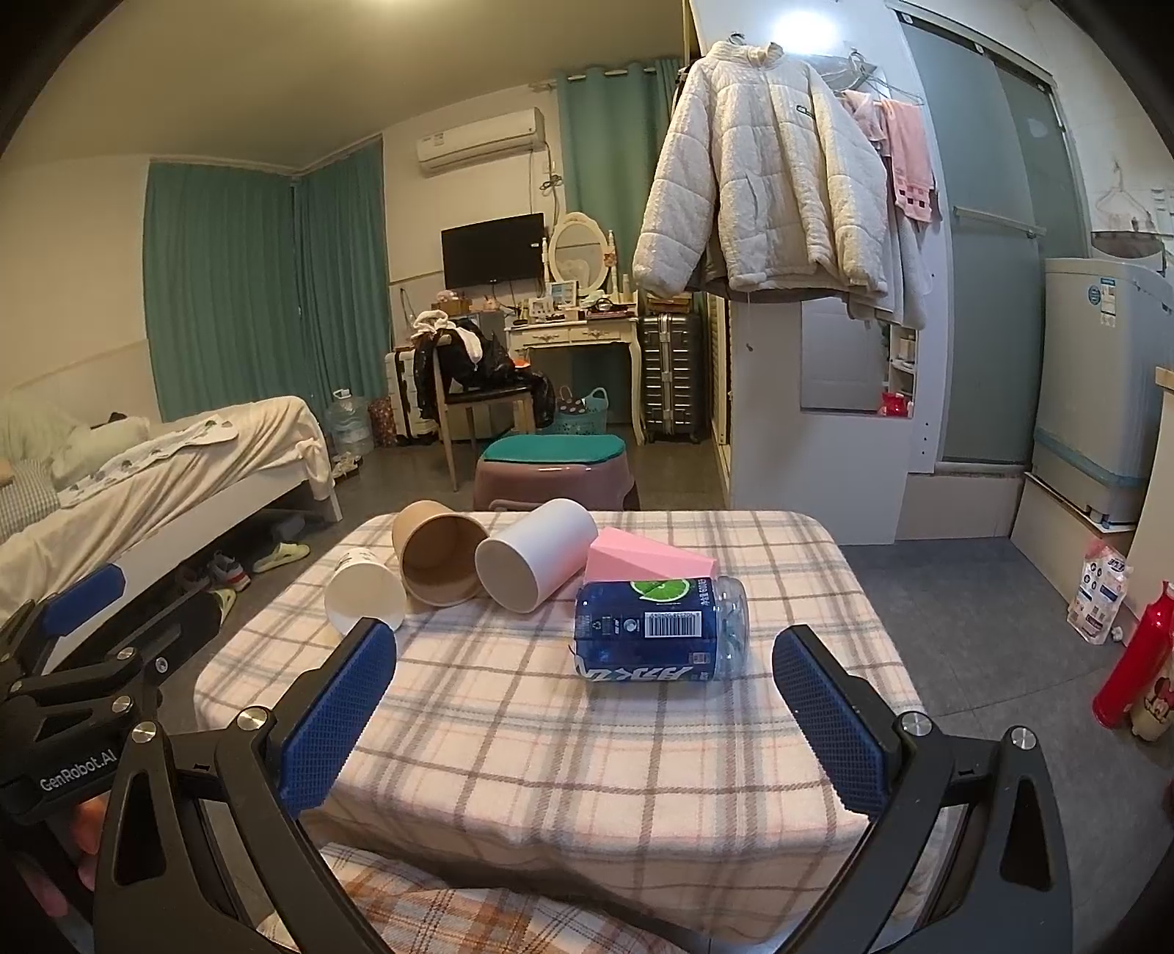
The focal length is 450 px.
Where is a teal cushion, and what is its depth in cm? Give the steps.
Location: (523, 448)
Edges: (486, 449), (624, 449)
Apparent size = 624 - 486 = 138 px
Physical size ≈ 30.8 cm
Depth = focal length · physical size / apparent size = 450 · 30.8 / 138 = 100.4 cm
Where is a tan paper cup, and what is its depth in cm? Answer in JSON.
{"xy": [434, 541], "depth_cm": 39.5}
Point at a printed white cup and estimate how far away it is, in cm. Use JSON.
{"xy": [360, 588], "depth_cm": 33.4}
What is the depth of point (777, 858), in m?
0.163
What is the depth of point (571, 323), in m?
2.349
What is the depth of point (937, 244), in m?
0.909
